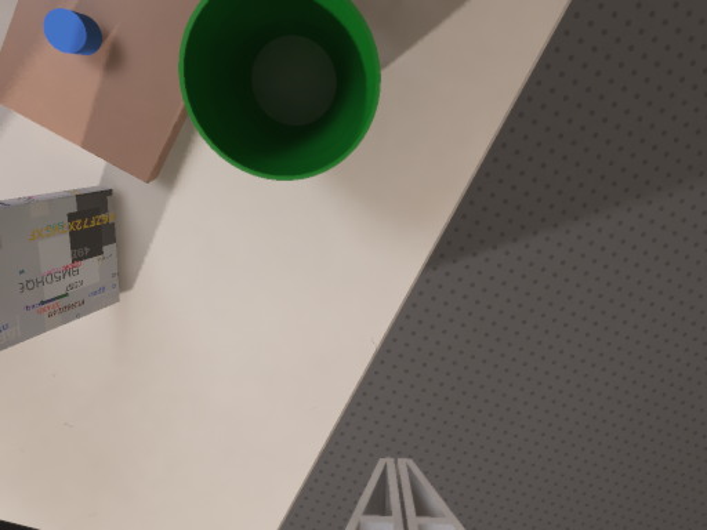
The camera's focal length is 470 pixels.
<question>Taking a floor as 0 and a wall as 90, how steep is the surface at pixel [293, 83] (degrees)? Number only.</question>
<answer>0</answer>
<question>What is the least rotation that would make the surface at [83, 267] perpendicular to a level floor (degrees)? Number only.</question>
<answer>28</answer>
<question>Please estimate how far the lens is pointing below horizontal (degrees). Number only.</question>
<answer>69</answer>
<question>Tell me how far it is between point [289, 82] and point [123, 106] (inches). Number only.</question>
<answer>2.3</answer>
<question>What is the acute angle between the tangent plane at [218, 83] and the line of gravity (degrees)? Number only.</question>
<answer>7</answer>
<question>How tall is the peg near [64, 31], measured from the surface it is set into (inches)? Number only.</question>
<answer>0.5</answer>
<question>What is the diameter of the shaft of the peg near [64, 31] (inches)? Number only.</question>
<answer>0.5</answer>
